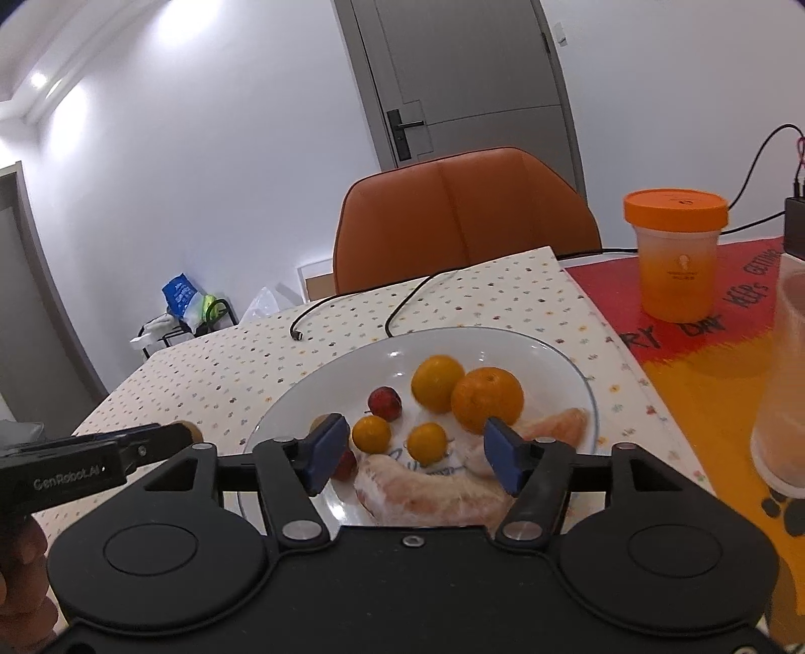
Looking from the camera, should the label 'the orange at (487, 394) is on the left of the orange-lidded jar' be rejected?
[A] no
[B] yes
A
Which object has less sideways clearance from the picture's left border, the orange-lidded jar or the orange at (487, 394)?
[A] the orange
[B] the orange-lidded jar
A
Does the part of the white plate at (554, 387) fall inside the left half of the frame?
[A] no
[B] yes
A
